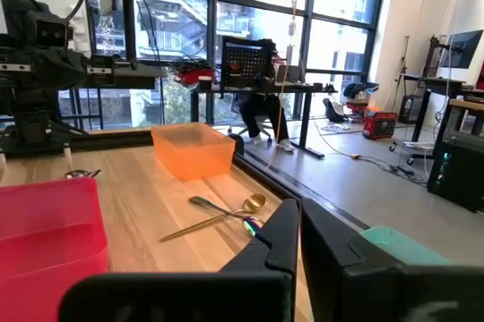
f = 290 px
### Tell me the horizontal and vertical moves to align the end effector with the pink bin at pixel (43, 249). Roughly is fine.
Left by 28 centimetres and down by 16 centimetres

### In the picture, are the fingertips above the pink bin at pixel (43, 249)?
Yes

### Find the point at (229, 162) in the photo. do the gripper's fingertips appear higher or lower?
Lower

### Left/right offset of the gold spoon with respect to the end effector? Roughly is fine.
Left by 4 centimetres

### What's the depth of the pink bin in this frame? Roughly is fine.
35 centimetres

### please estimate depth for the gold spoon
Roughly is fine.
48 centimetres

